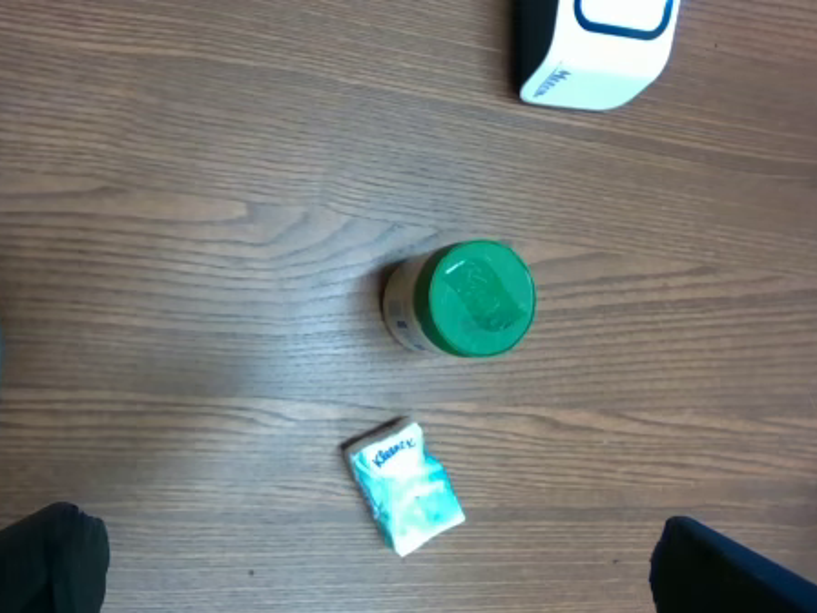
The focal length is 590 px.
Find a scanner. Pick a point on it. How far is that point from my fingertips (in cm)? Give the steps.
Where the fingertips would meet: at (365, 539), depth ≈ 9.5 cm
Scanner: at (593, 46), depth ≈ 37.2 cm
Forward = object depth - fingertip depth = 37.2 - 9.5 = 27.7 cm
Right of the fingertips ≈ 14.1 cm
Down from the fingertips ≈ -21.3 cm
Distance = √(forward² + right² + down²) = √(27.7² + 14.1² + (-21.3)²) = 37.7 cm
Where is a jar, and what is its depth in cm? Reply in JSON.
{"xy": [465, 301], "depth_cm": 32.2}
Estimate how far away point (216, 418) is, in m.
0.37
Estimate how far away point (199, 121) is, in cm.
36.7
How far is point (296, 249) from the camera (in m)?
0.38
